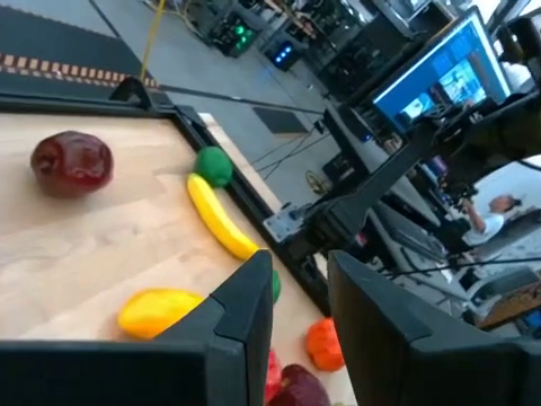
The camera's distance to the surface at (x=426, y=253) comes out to 1287 mm.
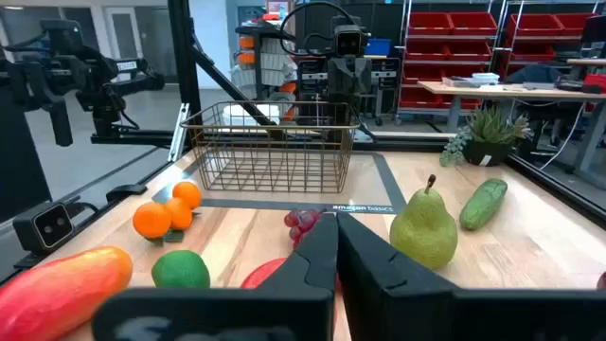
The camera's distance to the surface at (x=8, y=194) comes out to 1879 mm.
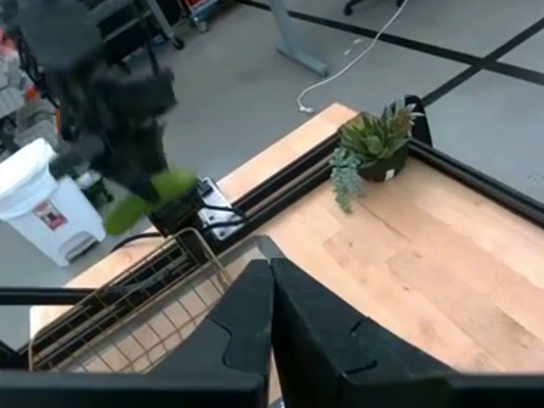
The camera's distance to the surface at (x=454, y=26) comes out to 2599 mm.
